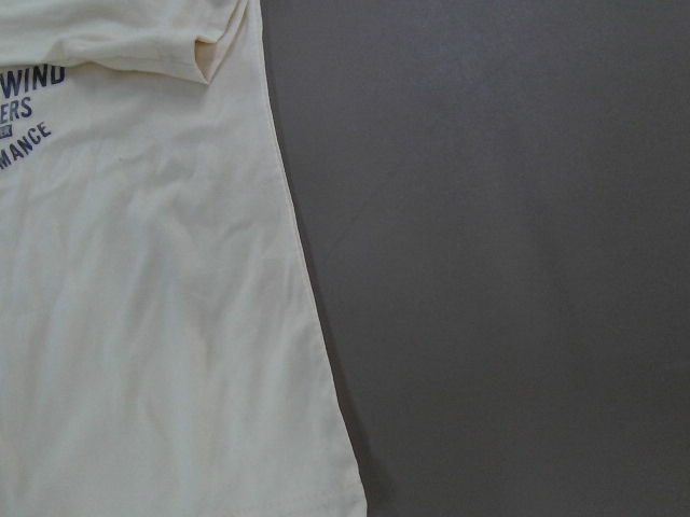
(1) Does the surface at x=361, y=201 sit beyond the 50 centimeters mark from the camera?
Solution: No
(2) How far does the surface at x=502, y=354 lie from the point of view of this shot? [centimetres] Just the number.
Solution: 23.3
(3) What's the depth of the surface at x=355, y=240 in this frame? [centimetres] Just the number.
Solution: 25.1
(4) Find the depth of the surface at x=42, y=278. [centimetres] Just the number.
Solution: 26.4
